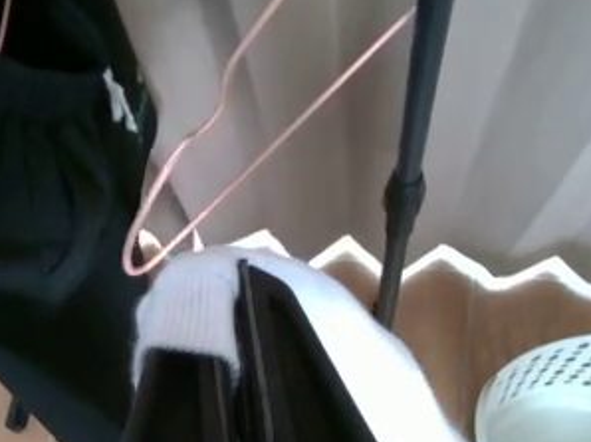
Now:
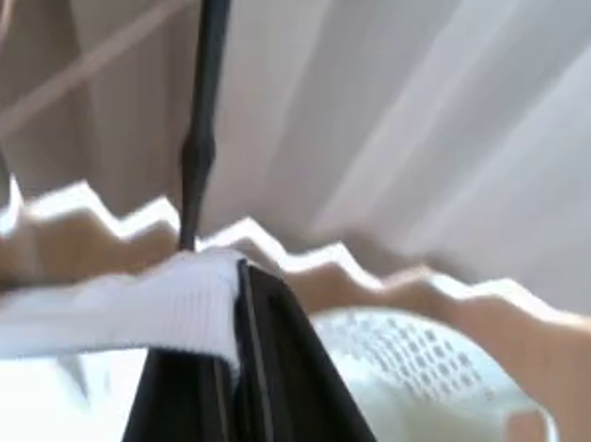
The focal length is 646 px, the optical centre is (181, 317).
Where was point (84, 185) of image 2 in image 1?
[265, 234]
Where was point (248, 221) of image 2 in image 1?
[443, 248]
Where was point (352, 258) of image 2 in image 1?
[572, 272]
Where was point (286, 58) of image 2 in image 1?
[480, 72]
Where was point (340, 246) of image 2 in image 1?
[555, 261]
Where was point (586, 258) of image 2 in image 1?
out of view
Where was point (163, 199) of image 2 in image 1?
[349, 233]
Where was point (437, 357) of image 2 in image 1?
out of view
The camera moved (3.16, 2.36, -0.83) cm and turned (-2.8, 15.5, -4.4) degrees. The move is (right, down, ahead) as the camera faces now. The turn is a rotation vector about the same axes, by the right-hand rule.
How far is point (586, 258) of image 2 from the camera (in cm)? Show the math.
In image 1: out of view, so can't triangulate
Depth by eye ~ 116.8 cm
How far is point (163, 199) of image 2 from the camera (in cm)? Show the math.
In image 1: (349, 233)
Lens distortion: small
Corrected for the turn = (349, 233) rotated by (2.8, -15.5, 4.4) degrees = (178, 210)
Parallax in x = 178 - 163 = 15 px
Pixels from centre = 178 - 181 = -3 px
Depth = (focal length * move right - pixels from centre * move ahead) / parallax = (646 * 3.16 - (-3) * (-0.83)) / 15 = (2041.36 - 2.49) / 15 = 2038.87 / 15 = 135.9 cm
